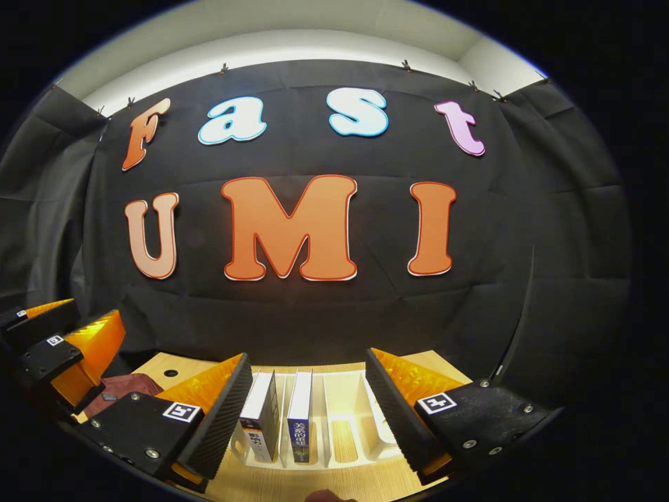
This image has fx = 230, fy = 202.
Question: Check: the dark-spined book at [261, 417] nearer than 50 centimetres to camera? Reply YES or NO.
Answer: YES

Question: Need depth of the blue-spined book at [300, 417] from the camera. Measure in centimeters.
Answer: About 21.7 centimetres

Question: how far apart the dark-spined book at [261, 417] and the blue-spined book at [300, 417]
Measure in centimeters.
Answer: About 5.9 centimetres

Question: What is the depth value of the spot at [129, 285]? Measure in centimeters.
Answer: About 54.9 centimetres

